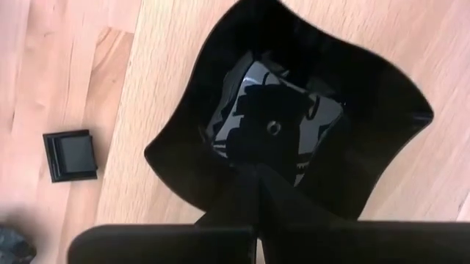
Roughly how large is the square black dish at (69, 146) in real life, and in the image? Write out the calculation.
Physical size ≈ 6.0 cm
Edge pixels: (67, 131), (73, 180)
Size in the image = √((73 - 67)² + (180 - 131)²) = 49 px
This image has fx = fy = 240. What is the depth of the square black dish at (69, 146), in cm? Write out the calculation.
Distance from the camera = focal length × physical size / size in the image = 240 × 6.0 / 49 = 29.4 cm
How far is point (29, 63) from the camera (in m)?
0.293
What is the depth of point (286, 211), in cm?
6.5
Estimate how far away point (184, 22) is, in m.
0.123
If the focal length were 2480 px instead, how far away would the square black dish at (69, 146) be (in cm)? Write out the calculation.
Distance from the camera = focal length × physical size / size in the image = 2480 × 6.0 / 49 = 303.7 cm
